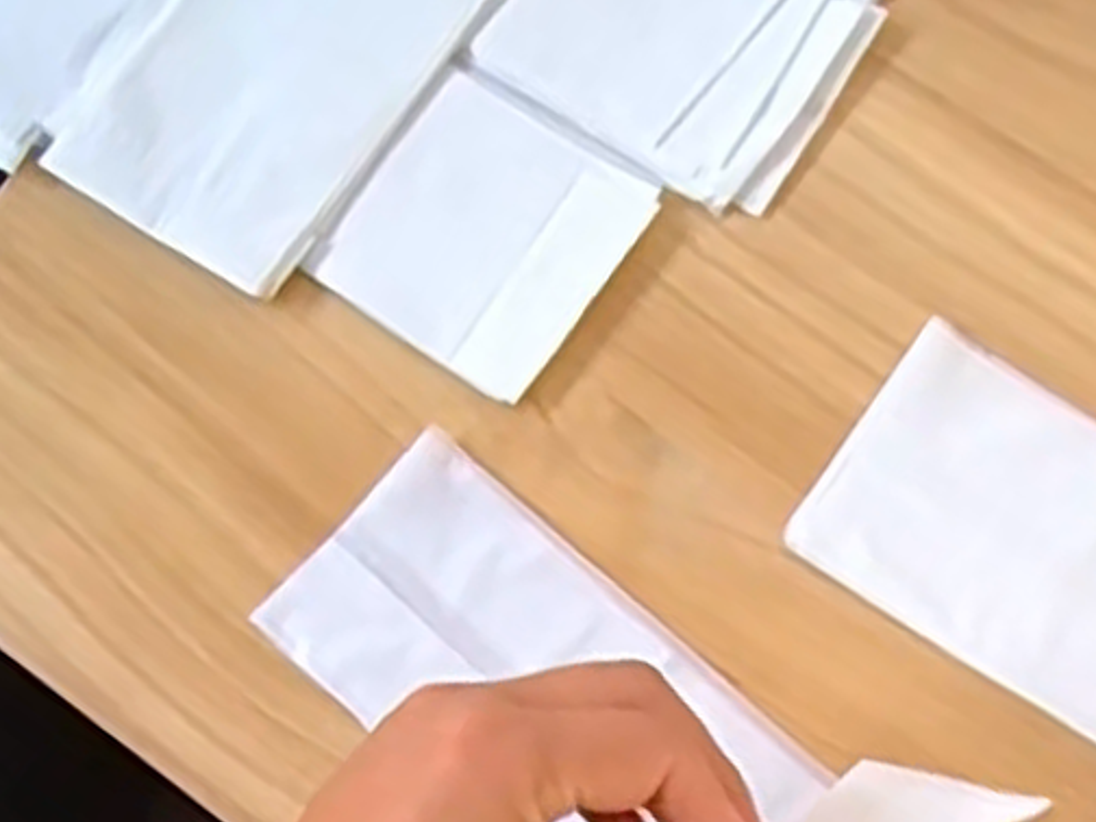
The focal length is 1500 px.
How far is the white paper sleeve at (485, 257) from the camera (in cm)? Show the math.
Endpoints: (555, 128), (408, 346)
Real span ≈ 7.9 cm
Apparent span = sqrt((555 - 408)^2 + (346 - 128)^2) = 263 px
Depth = focal length * real span / apparent span = 1500 * 7.9 / 263 = 45.1 cm
